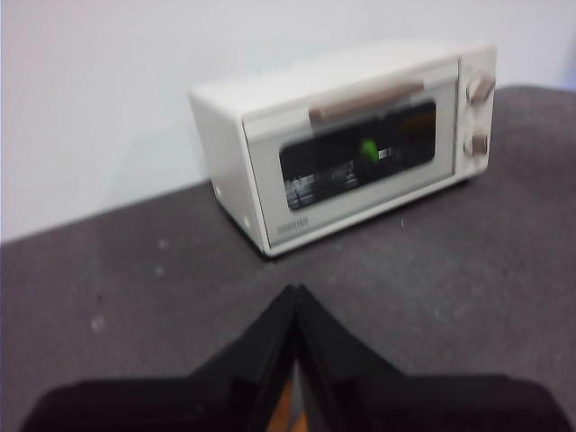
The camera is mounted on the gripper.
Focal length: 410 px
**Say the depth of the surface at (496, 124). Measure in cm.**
That's 83.1 centimetres.

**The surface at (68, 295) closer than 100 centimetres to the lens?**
Yep

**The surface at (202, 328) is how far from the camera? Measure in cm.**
I'd estimate 44.0 centimetres.

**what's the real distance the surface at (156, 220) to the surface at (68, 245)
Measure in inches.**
~5.4 inches

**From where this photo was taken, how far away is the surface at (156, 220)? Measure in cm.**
Looks like 69.1 centimetres.

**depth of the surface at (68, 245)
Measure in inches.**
26.0 inches or so.

